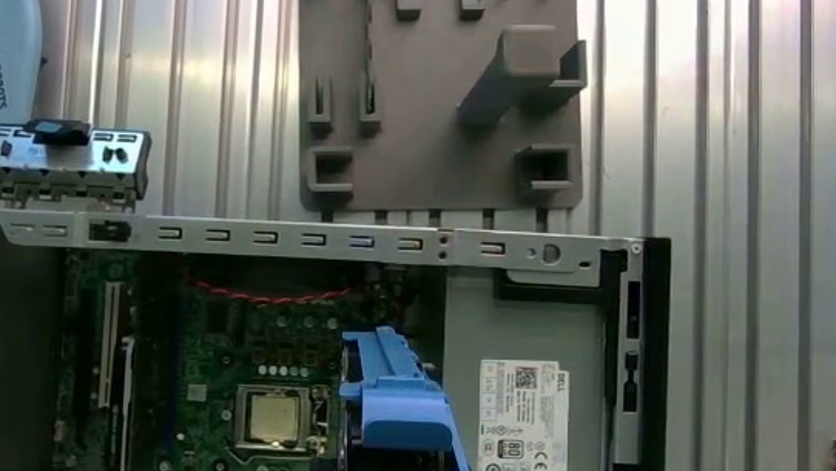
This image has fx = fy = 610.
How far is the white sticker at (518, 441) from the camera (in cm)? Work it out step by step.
True span ≈ 4.2 cm
Opposite edges: (479, 441), (569, 443)
Span in the image = √((569 - 479)² + (443 - 441)²) = 90 px
Distance from the camera = focal length × true span / span in the image = 610 × 4.2 / 90 = 28.5 cm
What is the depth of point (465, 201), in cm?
44.6
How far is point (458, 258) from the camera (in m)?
0.278
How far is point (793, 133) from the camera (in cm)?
45.7
